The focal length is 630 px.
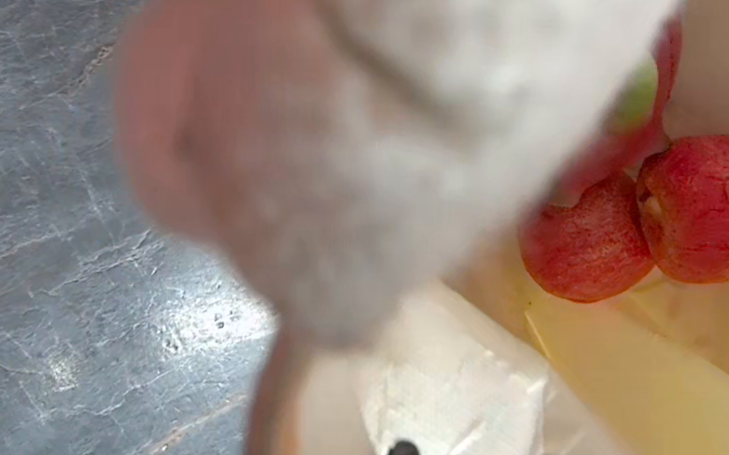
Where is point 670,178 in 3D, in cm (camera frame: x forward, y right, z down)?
(23.8, 11.7, -1.9)

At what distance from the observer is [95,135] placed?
256 millimetres

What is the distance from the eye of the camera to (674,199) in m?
0.237

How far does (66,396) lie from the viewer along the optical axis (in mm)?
294

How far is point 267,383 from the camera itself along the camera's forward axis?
0.304ft

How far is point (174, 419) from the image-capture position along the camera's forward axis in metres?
0.313

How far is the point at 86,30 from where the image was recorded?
0.240 meters

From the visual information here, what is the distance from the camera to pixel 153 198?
0.865 feet

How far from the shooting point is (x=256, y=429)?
8.6cm

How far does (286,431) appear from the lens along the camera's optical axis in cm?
8.4
